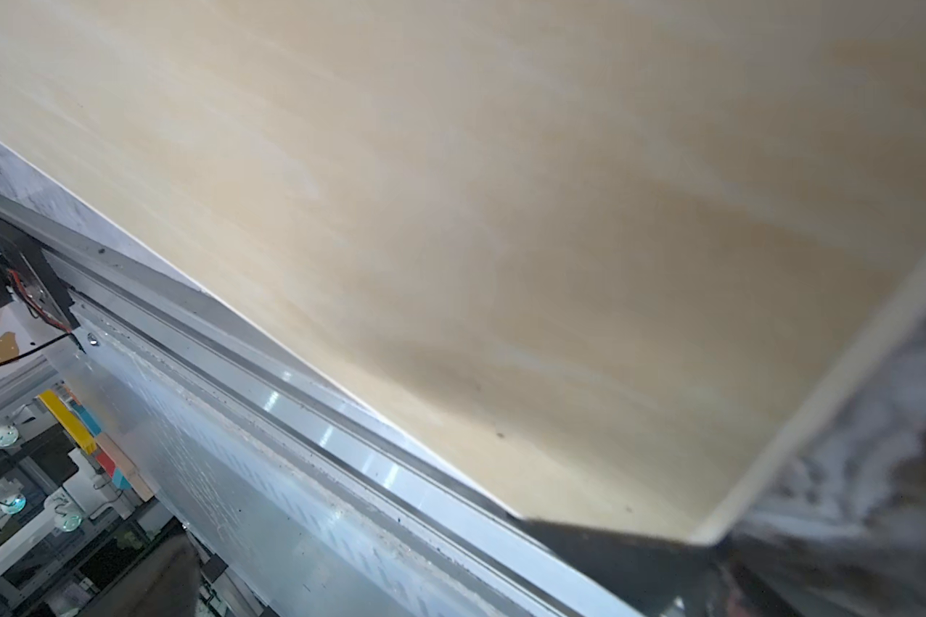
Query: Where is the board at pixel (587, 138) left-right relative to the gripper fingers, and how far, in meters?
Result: Right: 0.016 metres.
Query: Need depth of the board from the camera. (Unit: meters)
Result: Approximately 0.055 metres.
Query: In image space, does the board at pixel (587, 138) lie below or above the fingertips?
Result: Above.
